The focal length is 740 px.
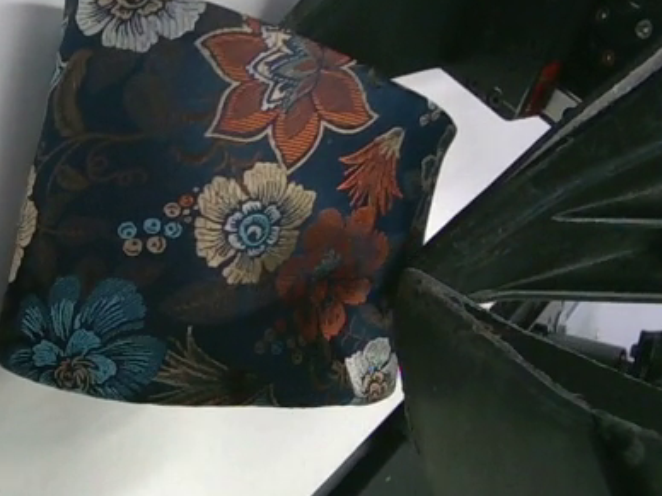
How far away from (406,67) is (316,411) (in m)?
0.139

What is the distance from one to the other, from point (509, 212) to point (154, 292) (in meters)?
0.076

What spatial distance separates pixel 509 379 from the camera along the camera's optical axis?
0.096 metres

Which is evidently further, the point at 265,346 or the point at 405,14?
the point at 405,14

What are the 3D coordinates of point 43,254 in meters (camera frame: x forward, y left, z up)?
(0.130, 0.053, -0.001)

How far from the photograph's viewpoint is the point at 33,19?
0.484 feet

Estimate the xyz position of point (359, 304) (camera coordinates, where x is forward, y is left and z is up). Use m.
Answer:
(0.152, -0.005, -0.011)

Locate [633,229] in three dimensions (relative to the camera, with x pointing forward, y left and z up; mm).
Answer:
(189, -70, 5)

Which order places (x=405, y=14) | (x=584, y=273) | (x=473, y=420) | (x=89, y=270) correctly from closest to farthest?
1. (x=473, y=420)
2. (x=89, y=270)
3. (x=584, y=273)
4. (x=405, y=14)

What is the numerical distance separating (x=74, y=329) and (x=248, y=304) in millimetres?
32

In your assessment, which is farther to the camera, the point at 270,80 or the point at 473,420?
the point at 270,80

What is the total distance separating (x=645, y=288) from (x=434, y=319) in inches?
3.45

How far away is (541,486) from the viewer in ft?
0.291

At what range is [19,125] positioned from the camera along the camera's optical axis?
14.9cm

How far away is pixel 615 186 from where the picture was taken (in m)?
0.172

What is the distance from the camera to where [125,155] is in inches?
5.04

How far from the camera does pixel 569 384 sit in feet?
0.306

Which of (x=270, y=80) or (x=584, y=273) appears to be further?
(x=584, y=273)

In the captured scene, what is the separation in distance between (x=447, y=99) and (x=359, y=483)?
0.183m

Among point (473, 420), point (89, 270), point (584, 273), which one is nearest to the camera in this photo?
point (473, 420)

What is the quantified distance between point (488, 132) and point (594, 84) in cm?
21.1

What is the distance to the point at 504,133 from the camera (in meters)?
0.454

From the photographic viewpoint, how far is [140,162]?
0.128 meters
